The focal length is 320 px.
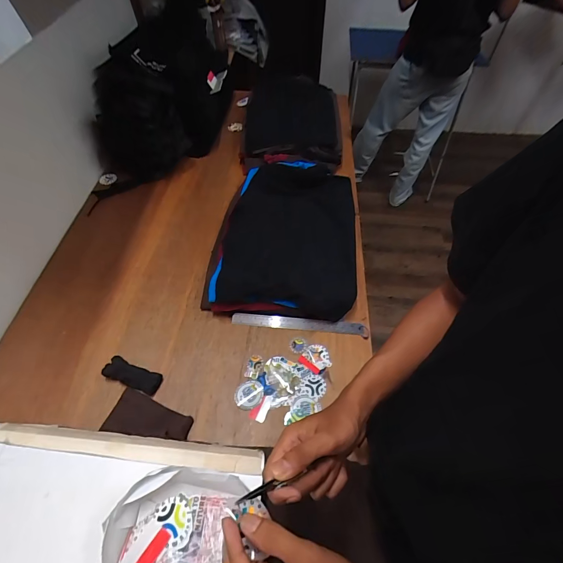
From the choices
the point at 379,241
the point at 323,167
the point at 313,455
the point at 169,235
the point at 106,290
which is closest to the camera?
the point at 313,455

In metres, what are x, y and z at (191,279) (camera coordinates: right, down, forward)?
(-0.247, -0.004, 0.885)

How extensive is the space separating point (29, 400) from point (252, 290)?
53.4cm

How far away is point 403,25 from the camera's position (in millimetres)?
2029

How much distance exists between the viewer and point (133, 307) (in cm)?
82.5

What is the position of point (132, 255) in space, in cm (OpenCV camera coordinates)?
(-42.4, -7.4, 91.6)

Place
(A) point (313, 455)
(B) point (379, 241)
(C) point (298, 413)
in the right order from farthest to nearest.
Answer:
1. (B) point (379, 241)
2. (C) point (298, 413)
3. (A) point (313, 455)

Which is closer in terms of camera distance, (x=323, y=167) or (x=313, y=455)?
(x=313, y=455)

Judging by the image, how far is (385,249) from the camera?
77.21 inches

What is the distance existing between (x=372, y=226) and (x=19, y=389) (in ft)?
6.106

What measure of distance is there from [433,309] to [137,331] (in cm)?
67.0

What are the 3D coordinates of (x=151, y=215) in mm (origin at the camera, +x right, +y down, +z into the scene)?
(-410, -207, 1013)

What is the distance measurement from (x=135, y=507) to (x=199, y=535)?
0.310 feet

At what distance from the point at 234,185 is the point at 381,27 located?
1871 millimetres

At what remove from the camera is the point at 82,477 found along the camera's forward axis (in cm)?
47.7

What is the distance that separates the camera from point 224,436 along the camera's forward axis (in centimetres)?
66.5

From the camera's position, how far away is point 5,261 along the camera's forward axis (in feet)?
2.607

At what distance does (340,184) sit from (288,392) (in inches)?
26.41

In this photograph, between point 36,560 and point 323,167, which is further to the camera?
point 323,167

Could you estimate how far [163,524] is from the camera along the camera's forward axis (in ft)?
1.439

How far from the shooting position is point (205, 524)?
44.0 centimetres

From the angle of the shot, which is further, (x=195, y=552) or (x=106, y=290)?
(x=106, y=290)

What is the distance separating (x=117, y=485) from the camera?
0.473 m
